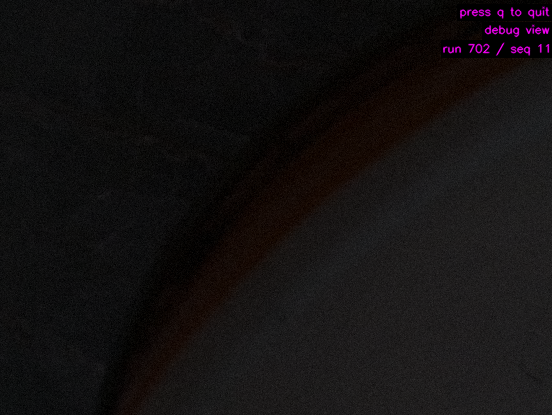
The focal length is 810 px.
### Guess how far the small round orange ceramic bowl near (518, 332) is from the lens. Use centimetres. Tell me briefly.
Looks like 12.2 cm.

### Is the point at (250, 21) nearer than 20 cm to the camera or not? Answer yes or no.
yes

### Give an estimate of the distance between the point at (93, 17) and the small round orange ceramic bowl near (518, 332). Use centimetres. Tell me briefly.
Somewhere around 7.9 cm.

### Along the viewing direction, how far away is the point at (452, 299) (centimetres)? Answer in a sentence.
It's about 11.8 cm away.

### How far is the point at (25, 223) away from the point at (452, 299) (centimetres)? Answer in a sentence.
The distance is about 6.8 cm.

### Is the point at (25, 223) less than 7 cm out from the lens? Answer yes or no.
no

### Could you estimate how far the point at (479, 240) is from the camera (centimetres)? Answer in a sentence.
The camera is 11.4 cm from the point at (479, 240).

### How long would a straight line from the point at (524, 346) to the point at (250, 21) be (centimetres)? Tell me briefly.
Straight line: 6.4 cm.

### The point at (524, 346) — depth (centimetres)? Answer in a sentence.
The depth is 12.3 cm.

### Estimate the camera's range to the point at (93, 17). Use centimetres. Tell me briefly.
12.1 cm from the camera.

